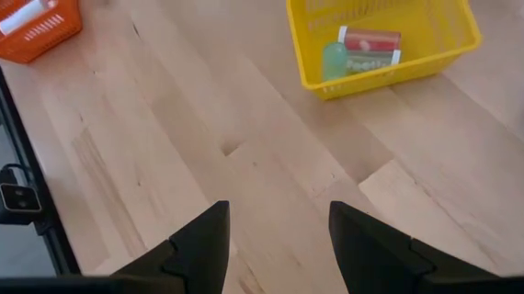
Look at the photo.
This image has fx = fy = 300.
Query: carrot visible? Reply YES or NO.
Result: NO.
Query: On which side, left or right, of the fingers is the red tube at column 372, row 40? If something is missing from the image, reply 'missing'.
Result: Right.
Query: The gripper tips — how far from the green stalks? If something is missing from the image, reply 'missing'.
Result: missing
